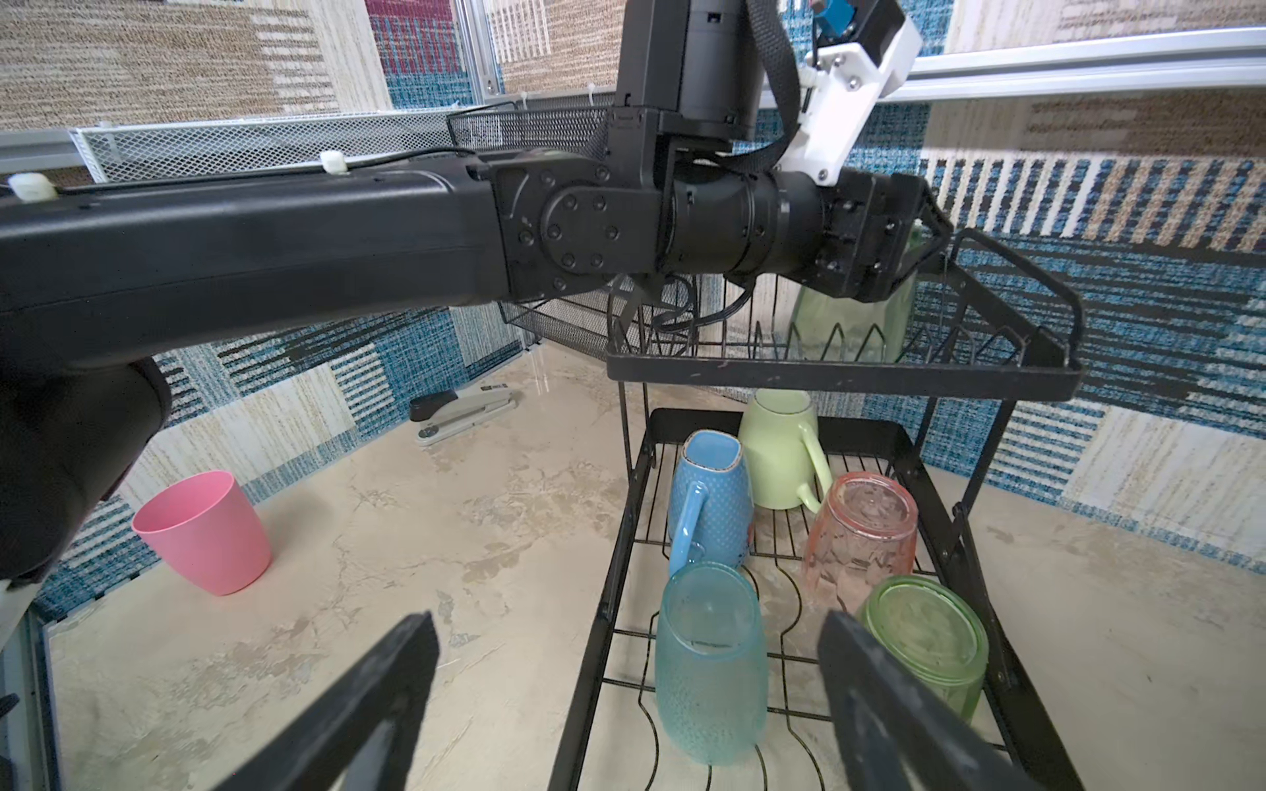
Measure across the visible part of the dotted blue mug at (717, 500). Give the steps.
True size: about 7.3 cm
Edges: (669, 503), (752, 498)
Size in the image = sqrt((752 - 669)^2 + (503 - 498)^2) = 83 px
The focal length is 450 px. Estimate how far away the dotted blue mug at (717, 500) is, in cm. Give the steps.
Distance = focal length * true size / size in the image = 450 * 7.3 / 83 = 39.6 cm
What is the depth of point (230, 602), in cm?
46.3
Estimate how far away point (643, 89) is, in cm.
21.4
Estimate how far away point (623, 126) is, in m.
0.23
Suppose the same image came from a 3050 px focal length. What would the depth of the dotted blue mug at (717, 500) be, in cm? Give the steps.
Distance = focal length * true size / size in the image = 3050 * 7.3 / 83 = 268.3 cm
